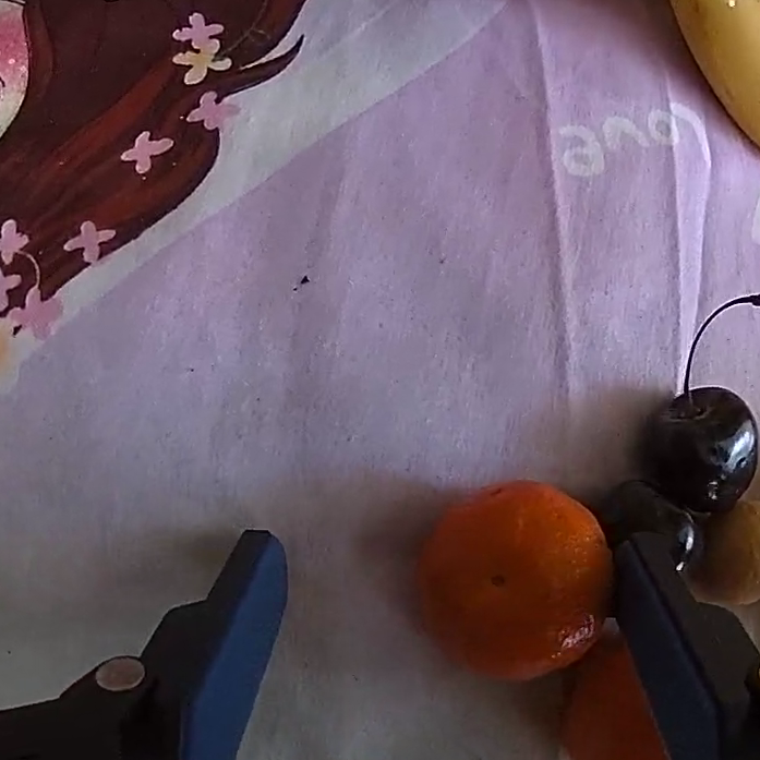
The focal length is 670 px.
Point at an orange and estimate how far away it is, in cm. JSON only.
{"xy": [516, 567], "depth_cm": 11.3}
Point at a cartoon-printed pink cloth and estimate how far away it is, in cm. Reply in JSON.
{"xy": [38, 222], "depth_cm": 11.9}
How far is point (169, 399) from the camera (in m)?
0.12
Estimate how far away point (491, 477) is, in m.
0.14
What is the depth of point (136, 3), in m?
0.13
